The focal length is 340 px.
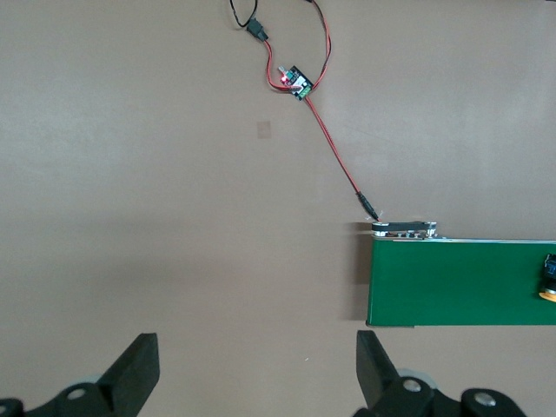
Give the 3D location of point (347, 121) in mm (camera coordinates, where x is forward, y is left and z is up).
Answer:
(593, -118, 161)

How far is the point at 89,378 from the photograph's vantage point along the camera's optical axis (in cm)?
62.8

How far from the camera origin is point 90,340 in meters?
0.619

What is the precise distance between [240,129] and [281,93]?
96 millimetres

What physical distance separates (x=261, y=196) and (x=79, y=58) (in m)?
0.381

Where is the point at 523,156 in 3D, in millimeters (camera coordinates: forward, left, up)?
(619, -450, 103)

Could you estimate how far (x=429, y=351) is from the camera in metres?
0.661

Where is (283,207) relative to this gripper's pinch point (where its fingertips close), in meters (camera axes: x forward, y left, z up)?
(0.443, -0.015, 0.071)

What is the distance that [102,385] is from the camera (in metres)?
0.113

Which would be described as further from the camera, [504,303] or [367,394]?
[504,303]

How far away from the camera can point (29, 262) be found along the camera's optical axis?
0.594 metres

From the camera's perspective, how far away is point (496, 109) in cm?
60.4

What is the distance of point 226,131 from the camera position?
1.917ft

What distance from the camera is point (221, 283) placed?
61.9 cm

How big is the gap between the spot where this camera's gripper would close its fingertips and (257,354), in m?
0.521

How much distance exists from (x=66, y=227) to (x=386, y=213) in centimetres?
57.4

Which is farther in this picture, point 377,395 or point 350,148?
point 350,148

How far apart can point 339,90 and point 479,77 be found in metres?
0.254

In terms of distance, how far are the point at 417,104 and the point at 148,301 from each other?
60.2 centimetres

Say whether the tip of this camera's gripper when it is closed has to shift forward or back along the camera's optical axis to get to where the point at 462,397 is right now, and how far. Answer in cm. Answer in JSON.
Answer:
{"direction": "back", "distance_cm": 6.3}

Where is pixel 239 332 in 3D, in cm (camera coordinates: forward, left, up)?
(63.3, 7.8, -22.6)

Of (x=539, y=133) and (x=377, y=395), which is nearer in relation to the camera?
(x=377, y=395)

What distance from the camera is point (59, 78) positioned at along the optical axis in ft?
1.830

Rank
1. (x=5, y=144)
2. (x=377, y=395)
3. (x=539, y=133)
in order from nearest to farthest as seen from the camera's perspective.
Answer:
(x=377, y=395), (x=5, y=144), (x=539, y=133)

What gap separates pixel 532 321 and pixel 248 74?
2.154 feet

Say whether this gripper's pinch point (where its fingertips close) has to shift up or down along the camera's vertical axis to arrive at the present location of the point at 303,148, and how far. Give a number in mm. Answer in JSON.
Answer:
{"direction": "up", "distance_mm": 176}

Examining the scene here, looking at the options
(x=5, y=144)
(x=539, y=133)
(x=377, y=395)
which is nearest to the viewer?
(x=377, y=395)
